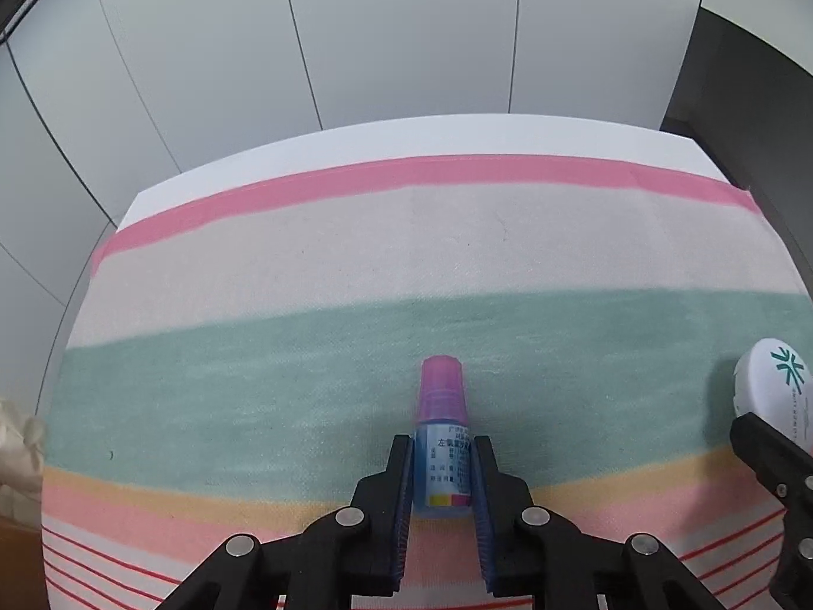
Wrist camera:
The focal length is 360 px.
Prompt: Which way does the small blue eye-drop bottle have to go in the picture to reach the striped cloth located at <254, 331>? Up or down?
Response: up

Prompt: Where the small blue eye-drop bottle is the reference, is the striped cloth located at <254, 331> right or left of it in the photo?
Response: left

Prompt: Quick check: is the small blue eye-drop bottle less than 0.7 cm wide? Reply YES or NO.
Response: NO

